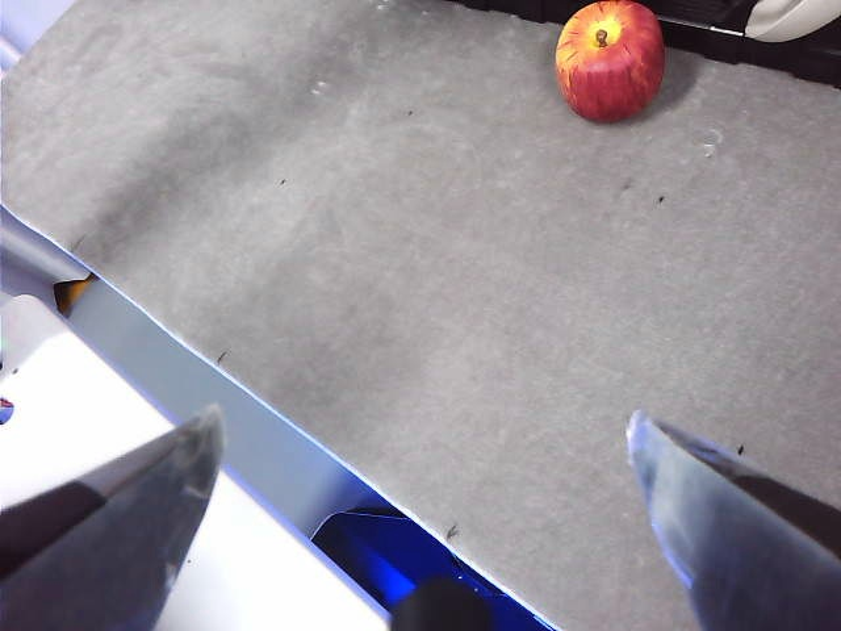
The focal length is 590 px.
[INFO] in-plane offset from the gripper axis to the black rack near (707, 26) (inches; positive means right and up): (+7.4, +4.2)
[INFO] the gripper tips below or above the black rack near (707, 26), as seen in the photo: below
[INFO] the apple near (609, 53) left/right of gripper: right
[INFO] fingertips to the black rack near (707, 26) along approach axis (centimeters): 32.8
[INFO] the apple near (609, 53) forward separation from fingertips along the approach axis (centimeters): 28.6
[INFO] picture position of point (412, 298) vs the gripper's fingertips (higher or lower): higher
